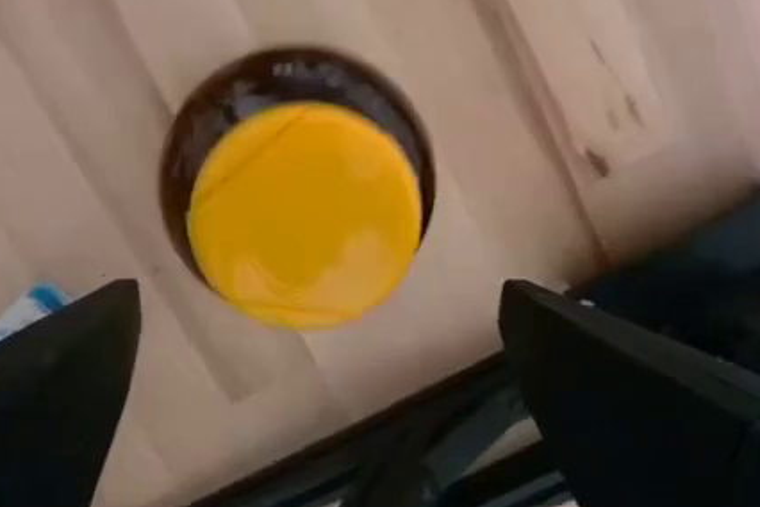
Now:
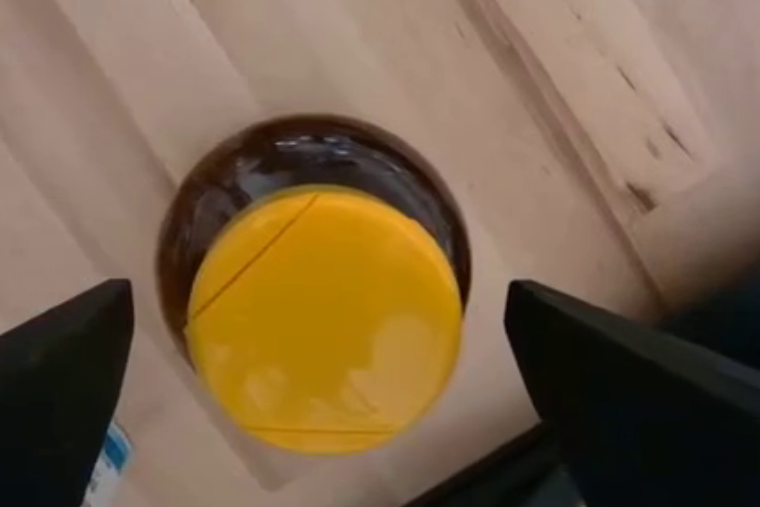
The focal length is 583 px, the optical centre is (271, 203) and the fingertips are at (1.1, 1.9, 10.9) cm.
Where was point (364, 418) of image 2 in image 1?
[331, 300]
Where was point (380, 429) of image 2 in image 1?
[344, 311]
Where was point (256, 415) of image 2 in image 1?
[245, 292]
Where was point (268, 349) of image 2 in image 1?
[256, 234]
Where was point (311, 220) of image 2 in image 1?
[299, 129]
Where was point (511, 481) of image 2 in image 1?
[452, 405]
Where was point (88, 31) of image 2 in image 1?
out of view
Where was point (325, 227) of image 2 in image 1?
[311, 137]
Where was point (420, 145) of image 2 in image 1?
[403, 87]
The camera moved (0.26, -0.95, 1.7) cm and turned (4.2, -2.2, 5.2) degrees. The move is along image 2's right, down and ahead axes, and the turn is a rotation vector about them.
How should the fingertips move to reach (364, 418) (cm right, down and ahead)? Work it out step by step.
In image 1: (331, 300)
Lens distortion: small
Corrected for the turn = (331, 300) rotated by (-4.2, 2.2, -5.2) degrees = (365, 338)
Shift in y = 338 − 418 = -80 px
Pixels from centre = 338 − 203 = 135 px
Depth = (focal length × move down − pixels from centre × move ahead) ÷ shift = (583 × (-0.95) − 135 × 1.7) ÷ (-80) = (-553.85 − 229.5) ÷ (-80) = -783.35 ÷ (-80) = 9.8 cm
Right of the camera = (x − centre x) × depth ÷ focal length = (364 − 271) × 9.8 ÷ 583 = 1.6 cm
Down from the camera = (y − centre y) × depth ÷ focal length = (418 − 203) × 9.8 ÷ 583 = 3.6 cm
From the fingertips = (right, down, depth) − fingertips = (1.6, 3.6, 9.8) − (1.1, 1.9, 10.9) = (0.5, 1.7, -1.1) cm
Would closing now pinch that exact spot? maybe
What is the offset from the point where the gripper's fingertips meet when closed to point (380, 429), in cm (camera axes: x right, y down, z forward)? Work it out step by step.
In image 1: (344, 311)
Lens distortion: small
Corrected for the turn = (344, 311) rotated by (-4.2, 2.2, -5.2) degrees = (380, 348)
Shift in y = 348 − 429 = -81 px
Pixels from centre = 348 − 203 = 145 px
Depth = (focal length × move down − pixels from centre × move ahead) ÷ shift = (583 × (-0.95) − 145 × 1.7) ÷ (-81) = (-553.85 − 246.5) ÷ (-81) = -800.35 ÷ (-81) = 9.9 cm
Right of the camera = (x − centre x) × depth ÷ focal length = (380 − 271) × 9.9 ÷ 583 = 1.9 cm
Down from the camera = (y − centre y) × depth ÷ focal length = (429 − 203) × 9.9 ÷ 583 = 3.8 cm
From the fingertips = (right, down, depth) − fingertips = (1.9, 3.8, 9.9) − (1.1, 1.9, 10.9) = (0.8, 1.9, -1.0) cm
Would closing now pinch that exact spot? maybe
